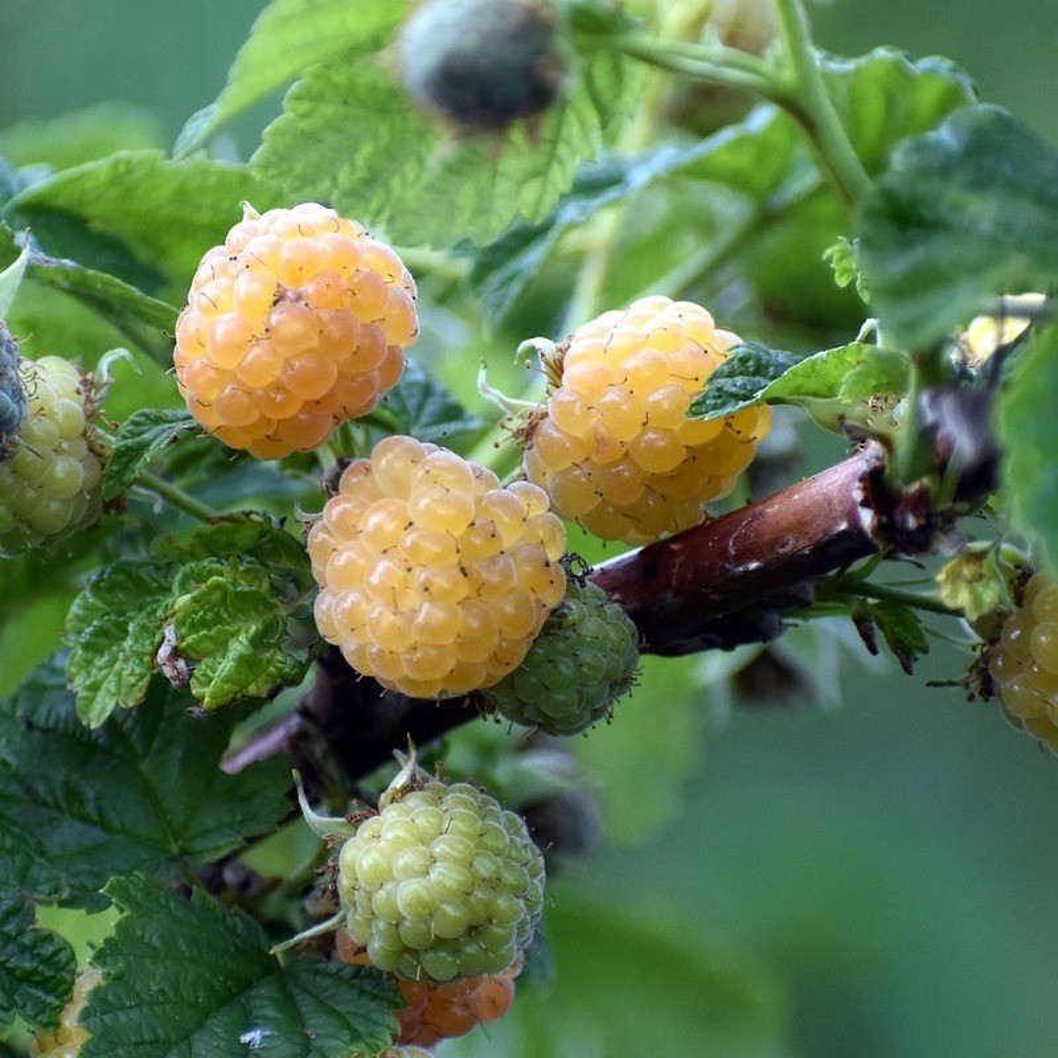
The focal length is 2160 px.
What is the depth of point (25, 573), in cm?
21.7
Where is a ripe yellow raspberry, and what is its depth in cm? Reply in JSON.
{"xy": [433, 569], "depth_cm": 16.1}
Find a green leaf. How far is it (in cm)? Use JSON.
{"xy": [426, 165], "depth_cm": 17.7}
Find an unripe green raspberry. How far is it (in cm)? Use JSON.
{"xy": [442, 882], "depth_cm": 16.4}
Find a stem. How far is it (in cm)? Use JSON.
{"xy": [702, 62], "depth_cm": 17.6}
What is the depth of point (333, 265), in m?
0.167
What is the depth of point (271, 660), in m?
0.168
